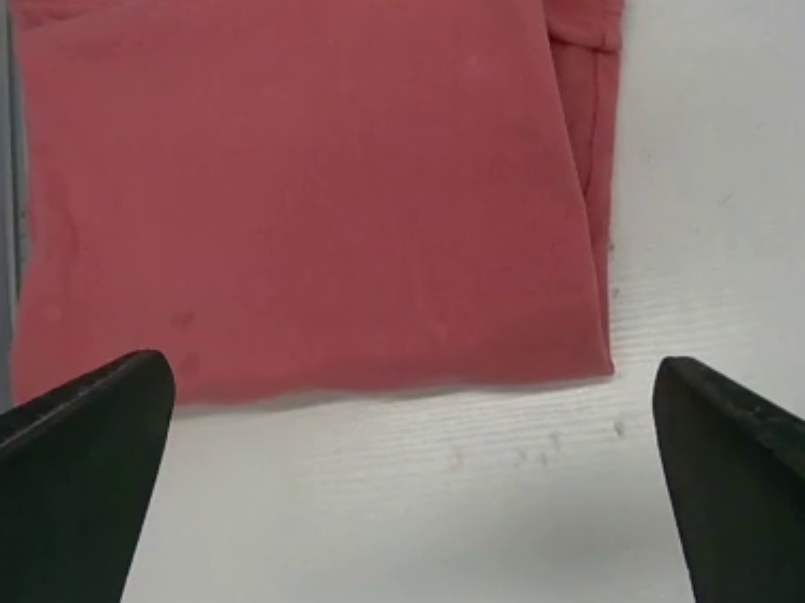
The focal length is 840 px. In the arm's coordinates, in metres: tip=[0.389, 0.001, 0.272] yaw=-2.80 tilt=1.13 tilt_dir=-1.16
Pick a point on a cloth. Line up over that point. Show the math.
Cloth: at (325, 162)
Going straight down, the gripper lands at: (511, 437)
Offset right in the picture ≈ -0.076 m
Offset up in the picture ≈ 0.116 m
Picture right, in the arm's axes = (cos(yaw), sin(yaw)) = (cos(-2.80), sin(-2.80)) = (-0.942, -0.335)
Picture up, in the arm's axes = (-sin(yaw), cos(yaw)) = (0.335, -0.942)
Move = offset right * picture right + offset up * picture up = -0.076 * (-0.942, -0.335) + 0.116 * (0.335, -0.942) = (0.110, -0.084) m
Goal = tip + move = (0.389, 0.001) + (0.110, -0.084) = (0.499, -0.083) m
Distance to move = sqrt(0.110^2 + (-0.084)^2) = 0.138 m
Lined up already (within 0.02 m)? 0.138 >= 0.02, so no
